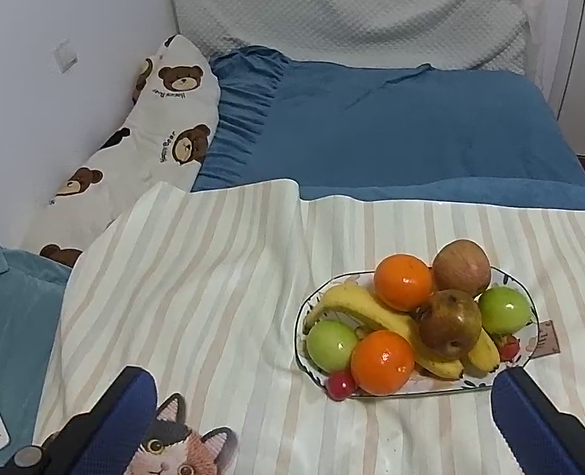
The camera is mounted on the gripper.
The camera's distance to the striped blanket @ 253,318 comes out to 0.459 meters.
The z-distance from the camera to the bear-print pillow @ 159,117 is 1.248 meters.
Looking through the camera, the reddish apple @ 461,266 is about 0.401 meters away.
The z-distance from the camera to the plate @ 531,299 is 0.419 meters.
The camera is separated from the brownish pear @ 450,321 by 0.349 meters.
